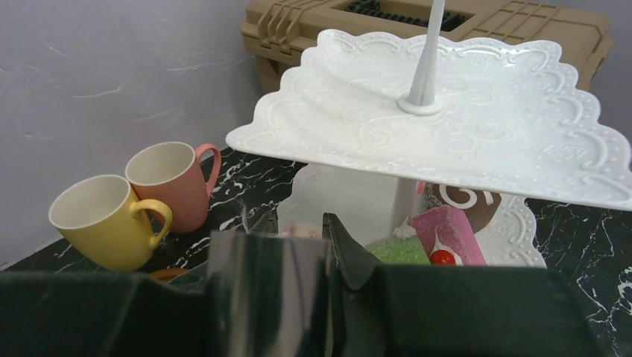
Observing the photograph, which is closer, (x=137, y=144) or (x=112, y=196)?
(x=112, y=196)

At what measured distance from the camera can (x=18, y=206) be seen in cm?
43.2

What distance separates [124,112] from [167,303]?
516mm

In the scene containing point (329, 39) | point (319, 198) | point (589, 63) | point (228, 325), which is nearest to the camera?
point (228, 325)

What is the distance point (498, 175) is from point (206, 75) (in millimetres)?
525

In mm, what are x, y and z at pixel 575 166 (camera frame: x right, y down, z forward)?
(95, -5, 117)

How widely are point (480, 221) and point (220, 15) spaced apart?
1.584 feet

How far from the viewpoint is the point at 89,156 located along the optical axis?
0.467m

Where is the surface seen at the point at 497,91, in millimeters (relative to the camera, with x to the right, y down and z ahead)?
(95, -48, 169)

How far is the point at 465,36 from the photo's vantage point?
332 millimetres

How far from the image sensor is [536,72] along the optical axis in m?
0.174

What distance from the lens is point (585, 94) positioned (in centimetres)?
14.4

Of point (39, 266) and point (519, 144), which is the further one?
point (39, 266)

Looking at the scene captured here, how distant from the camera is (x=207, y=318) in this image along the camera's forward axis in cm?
5.2

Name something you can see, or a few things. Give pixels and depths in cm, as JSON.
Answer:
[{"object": "top plate", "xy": [447, 126], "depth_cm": 14.7}, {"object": "green pastry", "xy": [398, 251], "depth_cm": 18.7}, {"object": "cherry", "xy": [443, 257], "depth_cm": 18.1}]

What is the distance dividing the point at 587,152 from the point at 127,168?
41.4 cm

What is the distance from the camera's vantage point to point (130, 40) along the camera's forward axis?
1.435 feet

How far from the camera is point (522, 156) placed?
0.408ft
